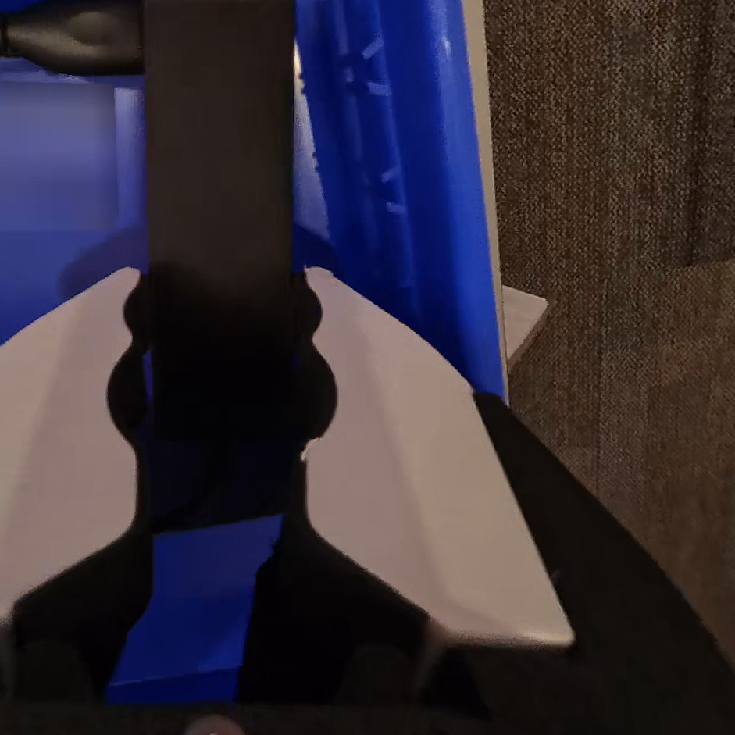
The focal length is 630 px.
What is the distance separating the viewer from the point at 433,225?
11.7 cm

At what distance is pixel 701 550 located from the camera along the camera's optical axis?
52.20 inches

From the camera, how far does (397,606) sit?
6.9cm

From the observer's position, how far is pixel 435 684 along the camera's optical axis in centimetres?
7.0

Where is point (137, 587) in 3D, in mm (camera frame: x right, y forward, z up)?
(-28, 72, -26)

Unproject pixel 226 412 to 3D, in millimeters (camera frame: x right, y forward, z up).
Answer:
(-32, 135, -10)

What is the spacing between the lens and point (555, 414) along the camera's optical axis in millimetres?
1156

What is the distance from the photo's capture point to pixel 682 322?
3.685 ft

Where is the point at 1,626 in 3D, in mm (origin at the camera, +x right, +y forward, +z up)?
(-36, 57, -25)

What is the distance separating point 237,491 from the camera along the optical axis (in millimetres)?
144

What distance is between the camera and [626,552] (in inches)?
3.18

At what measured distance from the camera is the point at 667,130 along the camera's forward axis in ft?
3.24
